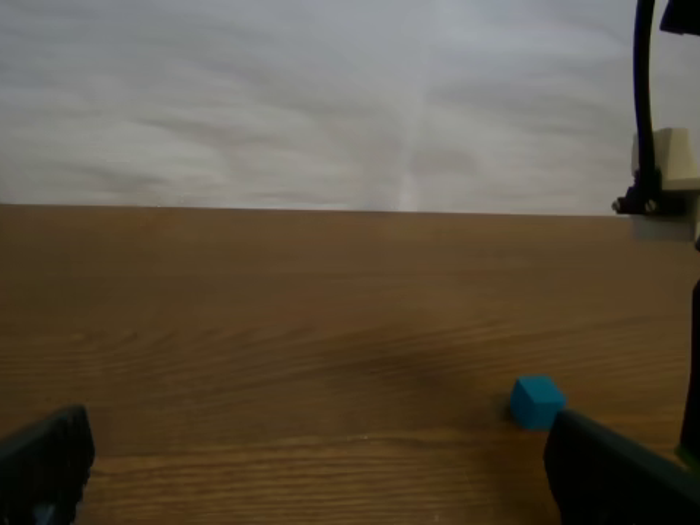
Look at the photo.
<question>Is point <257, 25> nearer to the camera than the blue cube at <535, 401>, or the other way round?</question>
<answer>The blue cube at <535, 401> is closer to the camera.</answer>
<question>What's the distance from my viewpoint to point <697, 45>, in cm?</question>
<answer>About 66.6 cm from the camera.</answer>
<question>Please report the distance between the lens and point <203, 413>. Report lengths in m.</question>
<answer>Approximately 0.318 m.</answer>
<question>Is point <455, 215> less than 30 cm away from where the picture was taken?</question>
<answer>No</answer>
